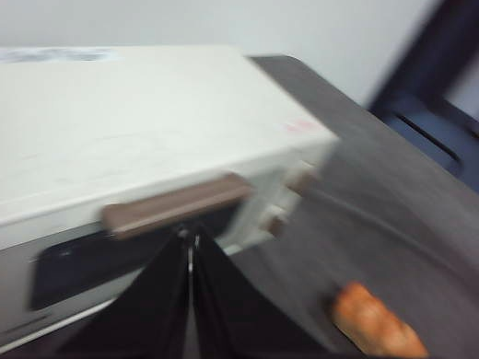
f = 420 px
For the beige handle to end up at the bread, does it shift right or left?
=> right
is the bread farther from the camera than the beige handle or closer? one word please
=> farther
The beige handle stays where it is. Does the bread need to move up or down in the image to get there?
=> up
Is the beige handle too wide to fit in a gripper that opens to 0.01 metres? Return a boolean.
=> true
